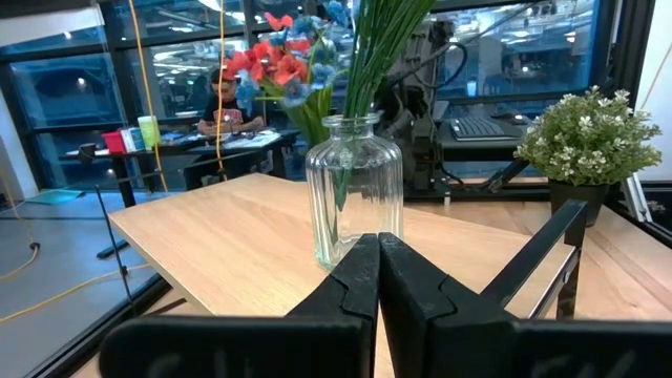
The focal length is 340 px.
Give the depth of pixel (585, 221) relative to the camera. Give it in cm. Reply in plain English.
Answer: The depth of pixel (585, 221) is 23.0 cm.
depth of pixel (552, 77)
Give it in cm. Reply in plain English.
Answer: Pixel (552, 77) sits 310.4 cm from the camera.
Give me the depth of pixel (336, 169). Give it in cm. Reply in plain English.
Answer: The distance from the camera to pixel (336, 169) is 20.8 cm.
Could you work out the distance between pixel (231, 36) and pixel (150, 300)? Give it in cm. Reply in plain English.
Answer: The real-world distance between pixel (231, 36) and pixel (150, 300) is approximately 356.0 cm.
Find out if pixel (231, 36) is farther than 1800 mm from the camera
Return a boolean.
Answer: true
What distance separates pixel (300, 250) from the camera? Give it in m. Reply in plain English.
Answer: The range from the camera to pixel (300, 250) is 0.258 m.
